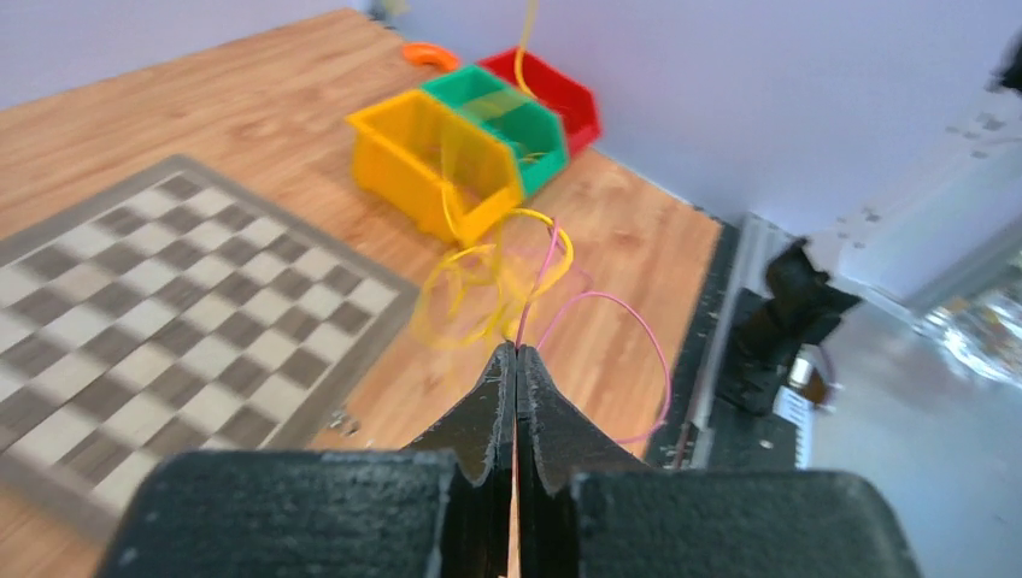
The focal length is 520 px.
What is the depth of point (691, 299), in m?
0.664
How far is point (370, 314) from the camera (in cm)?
46.2
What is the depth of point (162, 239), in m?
0.442
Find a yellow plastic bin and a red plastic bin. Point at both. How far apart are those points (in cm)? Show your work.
Yellow plastic bin: pixel (416, 135), depth ≈ 64.7 cm
Red plastic bin: pixel (562, 95), depth ≈ 78.3 cm
Difference across the image ≈ 21.7 cm
Depth difference = 78.3 − 64.7 = 13.6 cm
Total distance = √(difference across the image² + depth difference²) = √(21.7² + 13.6²) = 25.6 cm
